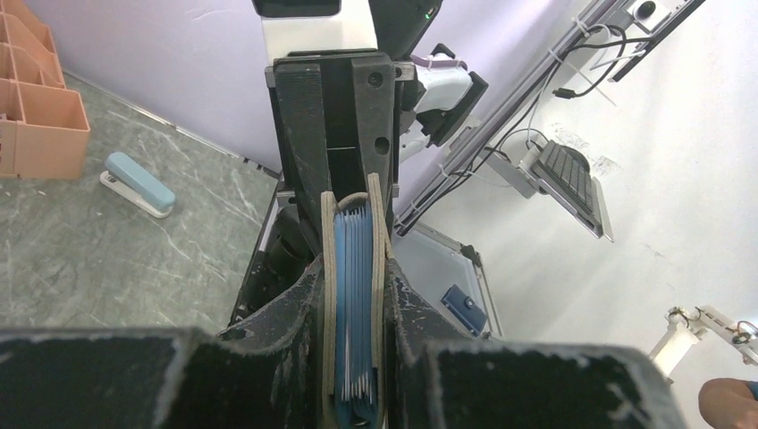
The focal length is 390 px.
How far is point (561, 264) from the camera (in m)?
1.30
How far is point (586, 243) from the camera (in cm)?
124.7
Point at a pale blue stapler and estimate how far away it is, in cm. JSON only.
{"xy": [136, 183], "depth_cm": 54.3}
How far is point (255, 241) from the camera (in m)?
0.65
